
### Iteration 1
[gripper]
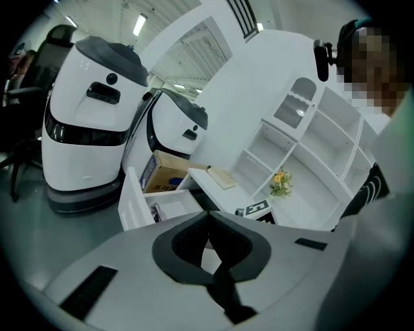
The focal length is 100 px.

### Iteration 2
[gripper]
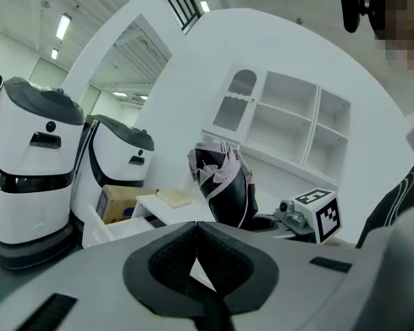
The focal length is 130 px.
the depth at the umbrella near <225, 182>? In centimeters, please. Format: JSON {"value_cm": 17}
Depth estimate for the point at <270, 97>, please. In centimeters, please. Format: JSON {"value_cm": 107}
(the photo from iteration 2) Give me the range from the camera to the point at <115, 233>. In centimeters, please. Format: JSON {"value_cm": 50}
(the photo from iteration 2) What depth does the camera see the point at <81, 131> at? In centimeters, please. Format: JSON {"value_cm": 57}
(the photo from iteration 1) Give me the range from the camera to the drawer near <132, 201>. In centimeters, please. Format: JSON {"value_cm": 20}
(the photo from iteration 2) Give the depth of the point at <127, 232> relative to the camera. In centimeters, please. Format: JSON {"value_cm": 57}
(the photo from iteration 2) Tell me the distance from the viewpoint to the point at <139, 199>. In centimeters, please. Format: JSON {"value_cm": 61}
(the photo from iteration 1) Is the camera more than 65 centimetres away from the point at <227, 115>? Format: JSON {"value": true}
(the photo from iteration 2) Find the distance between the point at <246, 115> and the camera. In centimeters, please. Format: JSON {"value_cm": 86}
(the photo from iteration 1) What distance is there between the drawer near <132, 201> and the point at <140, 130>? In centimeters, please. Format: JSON {"value_cm": 74}
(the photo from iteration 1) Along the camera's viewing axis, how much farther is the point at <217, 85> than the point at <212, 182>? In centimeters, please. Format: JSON {"value_cm": 73}
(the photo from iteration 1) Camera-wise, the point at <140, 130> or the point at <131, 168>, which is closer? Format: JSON {"value": "point at <131, 168>"}
